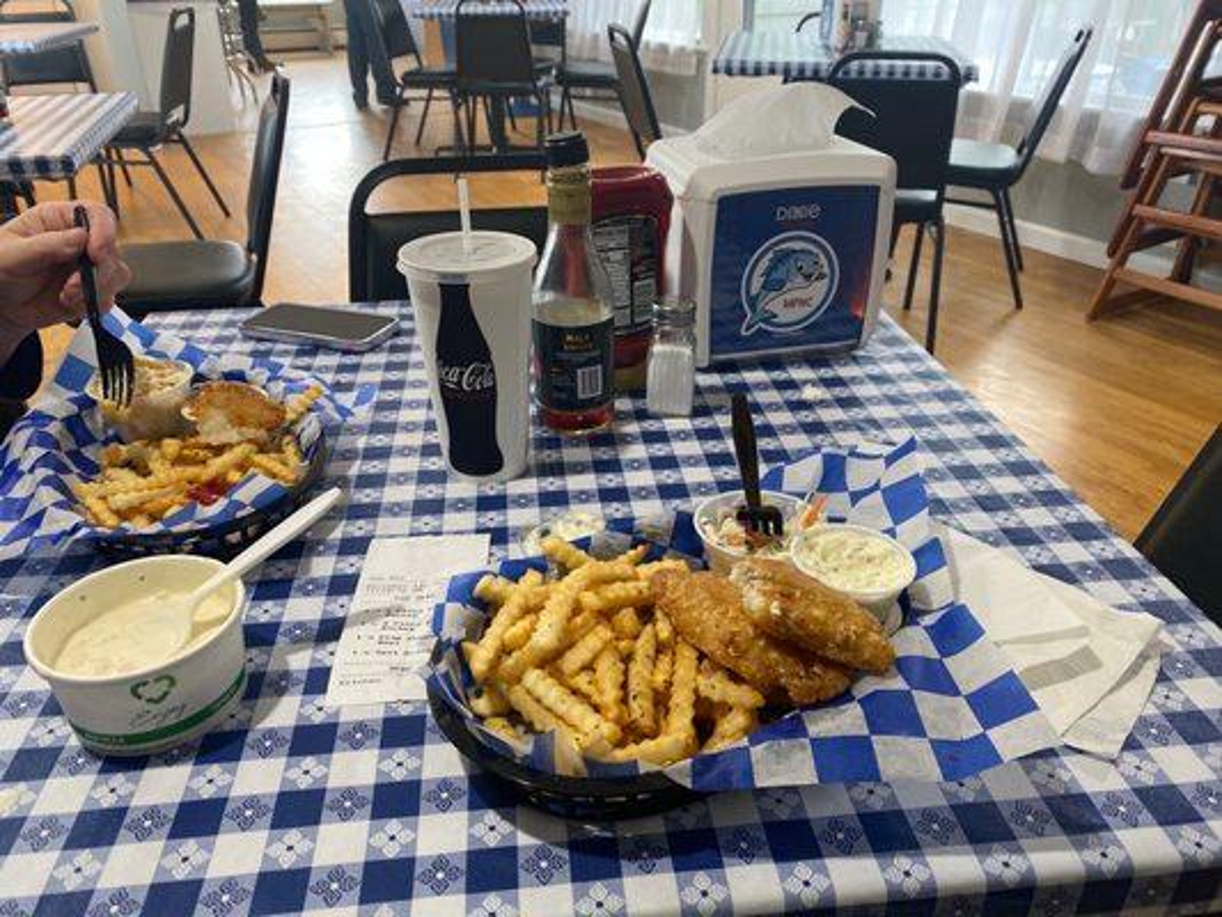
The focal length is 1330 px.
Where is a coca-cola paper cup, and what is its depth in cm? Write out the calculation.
Position in the image: (475, 345)
Edges: (459, 232), (491, 480)
Apparent span = √((491 − 459)² + (480 − 232)²) = 250 px
Actual span ≈ 15.3 cm
Distance from the camera = focal length × actual span ÷ apparent span = 1330 × 15.3 ÷ 250 = 81.4 cm
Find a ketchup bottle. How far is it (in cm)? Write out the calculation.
Position in the image: (631, 257)
Edges: (629, 166), (633, 390)
Apparent span = √((633 − 629)² + (390 − 166)²) = 224 px
Actual span ≈ 16.3 cm
Distance from the camera = focal length × actual span ÷ apparent span = 1330 × 16.3 ÷ 224 = 96.8 cm
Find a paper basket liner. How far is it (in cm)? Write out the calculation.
Position in the image: (851, 730)
Edges: (434, 656), (1012, 670)
Apparent span = √((1012 − 434)² + (670 − 656)²) = 578 px
Actual span ≈ 27.0 cm
Distance from the camera = focal length × actual span ÷ apparent span = 1330 × 27.0 ÷ 578 = 62.1 cm
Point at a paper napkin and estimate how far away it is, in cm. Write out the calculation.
Position in the image: (1060, 643)
Edges: (938, 528), (1136, 716)
Apparent span = √((1136 − 938)² + (716 − 528)²) = 273 px
Actual span ≈ 14.3 cm
Distance from the camera = focal length × actual span ÷ apparent span = 1330 × 14.3 ÷ 273 = 69.7 cm
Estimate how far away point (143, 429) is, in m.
0.88
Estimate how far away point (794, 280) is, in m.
1.02
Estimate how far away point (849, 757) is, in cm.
60.3
